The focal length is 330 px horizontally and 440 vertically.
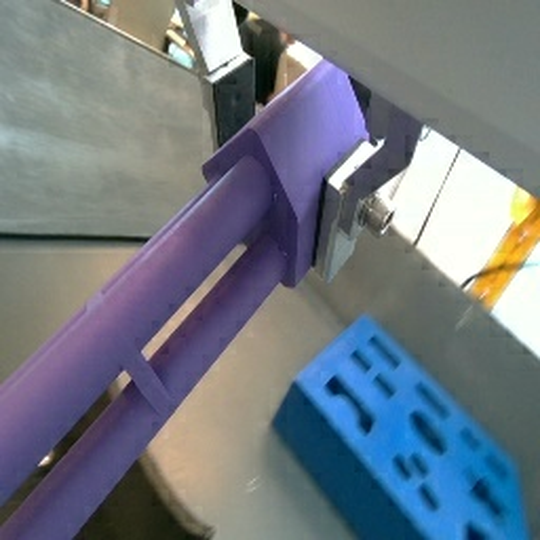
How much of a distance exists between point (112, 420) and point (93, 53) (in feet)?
1.349

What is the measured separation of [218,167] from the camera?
117mm

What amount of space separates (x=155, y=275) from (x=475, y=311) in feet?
1.636

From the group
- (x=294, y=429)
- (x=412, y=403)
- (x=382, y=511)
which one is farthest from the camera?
(x=412, y=403)

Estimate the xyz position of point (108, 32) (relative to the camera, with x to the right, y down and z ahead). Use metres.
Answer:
(-0.197, -0.227, 0.414)

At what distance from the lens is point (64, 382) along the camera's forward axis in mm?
78

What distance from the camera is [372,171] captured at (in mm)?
100

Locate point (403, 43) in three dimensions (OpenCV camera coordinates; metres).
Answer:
(0.027, -0.032, 0.062)

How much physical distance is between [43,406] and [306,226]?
83 millimetres

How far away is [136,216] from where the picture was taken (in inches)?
16.24

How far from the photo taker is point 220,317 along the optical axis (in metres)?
0.108

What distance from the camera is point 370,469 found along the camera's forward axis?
0.892 ft

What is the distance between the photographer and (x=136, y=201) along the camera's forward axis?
415mm

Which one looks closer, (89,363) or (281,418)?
(89,363)

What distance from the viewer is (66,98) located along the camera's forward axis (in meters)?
0.363

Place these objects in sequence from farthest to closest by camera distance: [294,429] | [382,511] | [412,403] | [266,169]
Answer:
[412,403] > [294,429] > [382,511] > [266,169]

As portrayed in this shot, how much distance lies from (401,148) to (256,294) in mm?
58

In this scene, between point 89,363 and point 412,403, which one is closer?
point 89,363

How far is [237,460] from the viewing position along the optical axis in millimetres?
276

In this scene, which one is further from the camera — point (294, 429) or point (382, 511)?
point (294, 429)

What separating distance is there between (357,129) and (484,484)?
0.371 m

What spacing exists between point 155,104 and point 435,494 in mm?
475

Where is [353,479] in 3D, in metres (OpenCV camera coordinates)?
(0.077, 0.135, 0.281)
